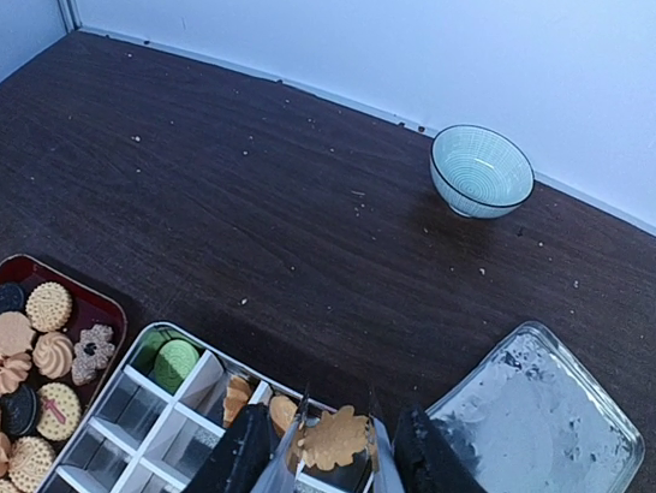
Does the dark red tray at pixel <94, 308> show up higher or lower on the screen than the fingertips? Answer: higher
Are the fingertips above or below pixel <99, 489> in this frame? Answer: above
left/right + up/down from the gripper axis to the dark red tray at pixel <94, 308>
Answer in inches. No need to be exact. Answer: left 8 inches / down 5 inches
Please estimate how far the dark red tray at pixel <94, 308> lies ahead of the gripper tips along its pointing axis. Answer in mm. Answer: roughly 185 millimetres
